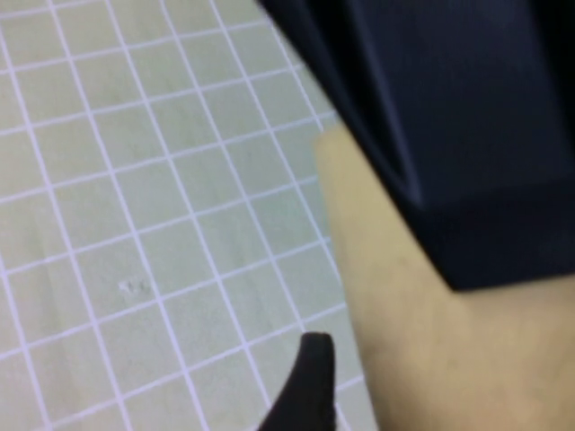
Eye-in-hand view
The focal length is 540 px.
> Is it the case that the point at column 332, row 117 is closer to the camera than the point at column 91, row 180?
nope
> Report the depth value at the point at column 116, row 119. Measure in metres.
around 0.393 meters
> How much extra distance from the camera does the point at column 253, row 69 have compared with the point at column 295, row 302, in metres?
around 0.067 meters
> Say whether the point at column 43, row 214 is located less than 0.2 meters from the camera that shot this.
nope
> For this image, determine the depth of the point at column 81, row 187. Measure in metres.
around 0.368 meters
